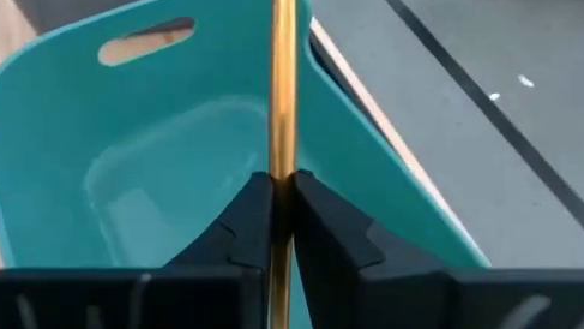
> fingertips—the slim gold-handled utensil distance?
A) 0.034 m
B) 0.022 m
B)
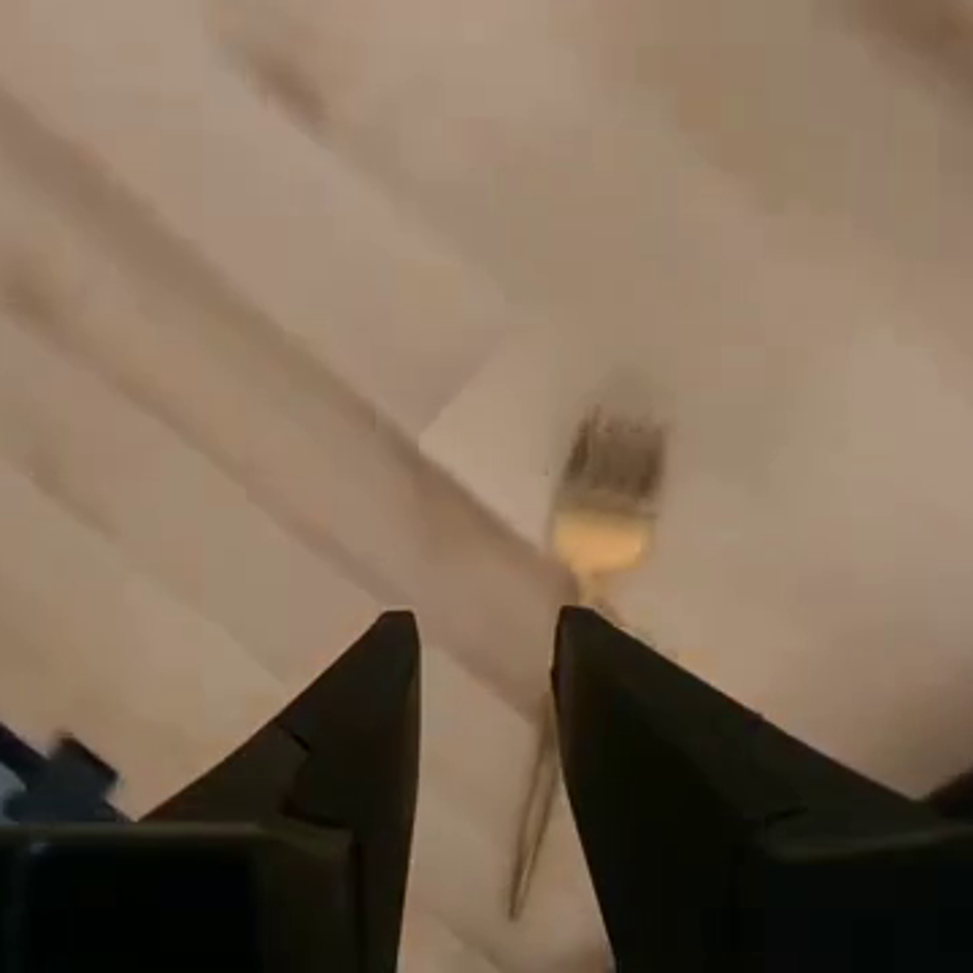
> fingertips—the gold fork distance?
A) 0.205 m
B) 0.107 m
B)
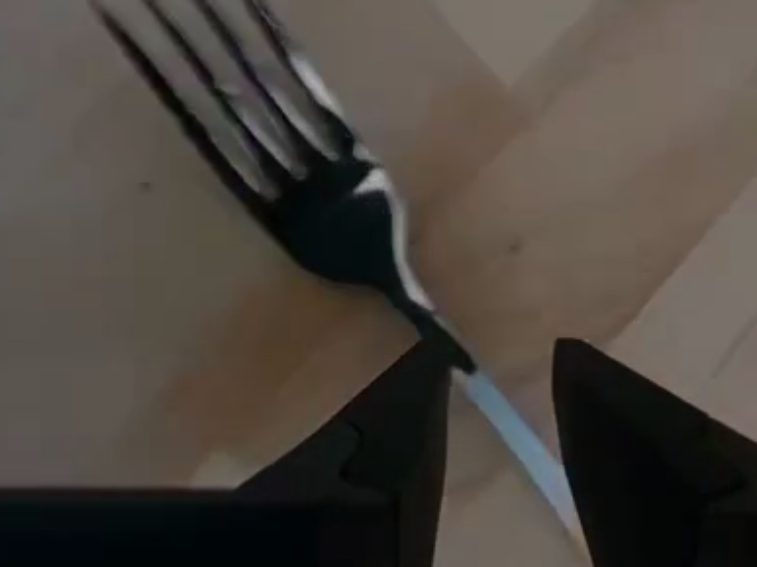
> fingertips—the fork distance?
A) 0.155 m
B) 0.291 m
C) 0.044 m
D) 0.082 m
C)
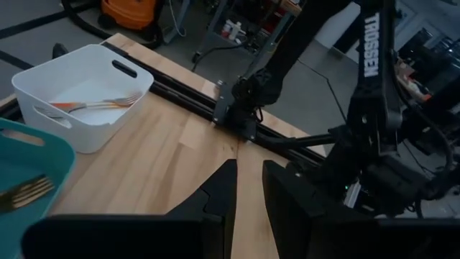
> fingertips—the gold fork at [24, 193] distance?
A) 0.344 m
B) 0.177 m
C) 0.091 m
D) 0.047 m
A)
